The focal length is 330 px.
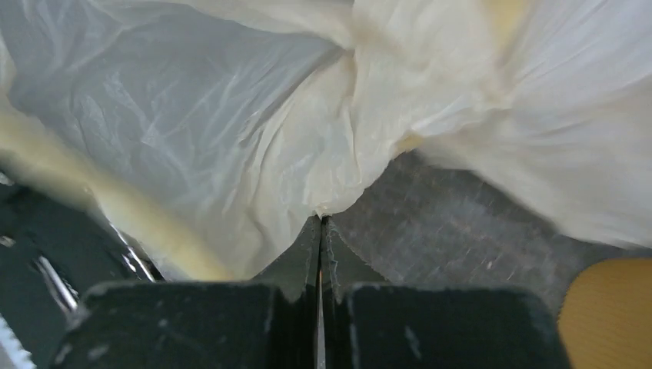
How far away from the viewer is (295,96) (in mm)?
269

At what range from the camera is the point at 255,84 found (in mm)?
285

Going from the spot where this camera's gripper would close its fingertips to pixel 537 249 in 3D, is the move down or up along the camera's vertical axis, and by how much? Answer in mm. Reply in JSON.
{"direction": "down", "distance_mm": 38}

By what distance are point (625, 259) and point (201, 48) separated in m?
0.404

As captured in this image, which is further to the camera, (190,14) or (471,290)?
(190,14)

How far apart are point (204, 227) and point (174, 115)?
0.344 ft

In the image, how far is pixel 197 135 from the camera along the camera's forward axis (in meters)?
0.290

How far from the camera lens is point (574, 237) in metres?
0.286

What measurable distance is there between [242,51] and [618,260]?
0.362m

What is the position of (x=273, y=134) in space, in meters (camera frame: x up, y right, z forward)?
(0.042, -0.042, 0.275)

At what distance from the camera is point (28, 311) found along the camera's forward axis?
0.896 feet

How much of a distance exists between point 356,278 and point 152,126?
27.6cm

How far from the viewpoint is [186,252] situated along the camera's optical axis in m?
0.182

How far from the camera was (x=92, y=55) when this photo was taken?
0.981ft

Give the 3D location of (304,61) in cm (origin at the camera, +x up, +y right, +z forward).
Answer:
(10.1, -1.6, 27.0)

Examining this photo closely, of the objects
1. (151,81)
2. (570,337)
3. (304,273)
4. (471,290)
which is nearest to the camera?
(471,290)

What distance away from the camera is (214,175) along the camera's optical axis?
0.929ft

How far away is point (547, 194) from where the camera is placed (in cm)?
28.2

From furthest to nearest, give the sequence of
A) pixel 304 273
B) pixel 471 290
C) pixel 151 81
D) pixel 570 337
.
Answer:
1. pixel 151 81
2. pixel 570 337
3. pixel 304 273
4. pixel 471 290

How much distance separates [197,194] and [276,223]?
0.073 m

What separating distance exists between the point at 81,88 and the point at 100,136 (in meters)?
0.049

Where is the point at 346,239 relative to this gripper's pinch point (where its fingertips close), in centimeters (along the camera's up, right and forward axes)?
(-2.9, 2.1, 13.6)

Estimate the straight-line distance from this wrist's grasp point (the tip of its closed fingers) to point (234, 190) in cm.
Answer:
15.0

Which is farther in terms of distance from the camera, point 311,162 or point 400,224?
point 400,224

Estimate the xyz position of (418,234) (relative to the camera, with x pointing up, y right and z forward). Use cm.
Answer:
(-4.2, 8.1, 28.7)

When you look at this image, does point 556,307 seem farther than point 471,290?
Yes

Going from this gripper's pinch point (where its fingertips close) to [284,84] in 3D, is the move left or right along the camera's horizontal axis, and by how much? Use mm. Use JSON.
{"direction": "left", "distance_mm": 31}
